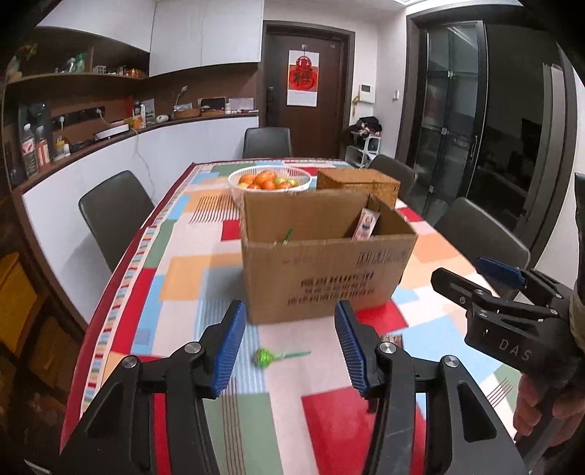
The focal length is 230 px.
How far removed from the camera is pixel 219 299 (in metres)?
0.35

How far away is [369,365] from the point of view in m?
0.07

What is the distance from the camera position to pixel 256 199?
0.35 metres

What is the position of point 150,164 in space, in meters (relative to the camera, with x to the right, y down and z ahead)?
(-1.070, -0.644, 1.399)

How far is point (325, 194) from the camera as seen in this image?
0.36 meters

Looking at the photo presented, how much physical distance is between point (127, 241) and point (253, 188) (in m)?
0.55

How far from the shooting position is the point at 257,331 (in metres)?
0.31

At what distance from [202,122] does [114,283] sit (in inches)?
68.92

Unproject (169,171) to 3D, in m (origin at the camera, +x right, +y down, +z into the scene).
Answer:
(-1.114, -0.719, 1.780)

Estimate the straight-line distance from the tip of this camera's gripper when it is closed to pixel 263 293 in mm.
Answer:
148

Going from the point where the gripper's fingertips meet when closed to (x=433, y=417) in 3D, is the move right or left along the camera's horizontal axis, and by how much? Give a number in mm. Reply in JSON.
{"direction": "right", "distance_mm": 51}

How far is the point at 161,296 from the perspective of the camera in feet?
1.13

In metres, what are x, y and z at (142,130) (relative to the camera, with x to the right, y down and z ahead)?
(-1.074, -0.864, 1.214)

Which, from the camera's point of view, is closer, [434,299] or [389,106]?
[434,299]

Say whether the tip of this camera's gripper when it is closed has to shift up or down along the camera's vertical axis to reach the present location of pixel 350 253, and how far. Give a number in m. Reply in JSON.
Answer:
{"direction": "up", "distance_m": 0.030}

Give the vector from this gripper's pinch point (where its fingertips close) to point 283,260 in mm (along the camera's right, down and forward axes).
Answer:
(-7, -22, 115)

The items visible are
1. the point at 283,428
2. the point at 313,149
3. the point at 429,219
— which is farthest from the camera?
the point at 313,149

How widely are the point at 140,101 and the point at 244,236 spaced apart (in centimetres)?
242.1

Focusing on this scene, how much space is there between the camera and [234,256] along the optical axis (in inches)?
17.78

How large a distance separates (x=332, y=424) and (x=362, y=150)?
2.25 metres

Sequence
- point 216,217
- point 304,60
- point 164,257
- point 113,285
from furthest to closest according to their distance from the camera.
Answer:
1. point 304,60
2. point 216,217
3. point 164,257
4. point 113,285

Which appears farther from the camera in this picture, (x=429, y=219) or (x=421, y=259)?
(x=429, y=219)

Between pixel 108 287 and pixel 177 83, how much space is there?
2.16m

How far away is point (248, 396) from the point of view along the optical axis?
227 mm

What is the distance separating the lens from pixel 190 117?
1.60 metres

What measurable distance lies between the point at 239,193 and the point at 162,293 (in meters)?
0.34

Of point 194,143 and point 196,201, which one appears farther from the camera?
point 194,143
